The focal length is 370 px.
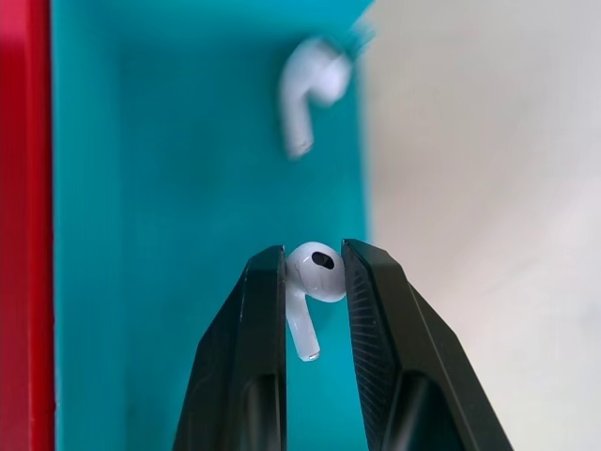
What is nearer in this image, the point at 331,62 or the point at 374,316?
the point at 374,316

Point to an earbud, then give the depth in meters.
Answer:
(312,286), 0.095 meters

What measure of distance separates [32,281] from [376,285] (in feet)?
0.265

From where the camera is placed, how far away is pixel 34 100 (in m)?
0.089

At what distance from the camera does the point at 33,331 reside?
89 millimetres

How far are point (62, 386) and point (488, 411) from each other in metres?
0.092

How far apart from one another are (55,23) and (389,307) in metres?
0.101

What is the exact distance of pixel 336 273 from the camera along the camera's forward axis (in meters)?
0.096

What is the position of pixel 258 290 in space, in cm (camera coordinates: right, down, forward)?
(-0.7, 1.3, 7.2)

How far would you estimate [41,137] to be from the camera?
0.090m

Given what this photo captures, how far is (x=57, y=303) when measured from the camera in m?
0.089

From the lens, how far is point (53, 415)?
0.297ft

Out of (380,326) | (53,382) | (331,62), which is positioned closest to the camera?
(380,326)

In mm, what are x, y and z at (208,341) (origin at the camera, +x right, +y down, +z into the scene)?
(-15, 21, 65)

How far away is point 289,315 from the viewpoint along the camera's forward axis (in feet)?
0.324

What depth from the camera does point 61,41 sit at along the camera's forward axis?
92 mm

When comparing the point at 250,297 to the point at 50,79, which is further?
the point at 50,79
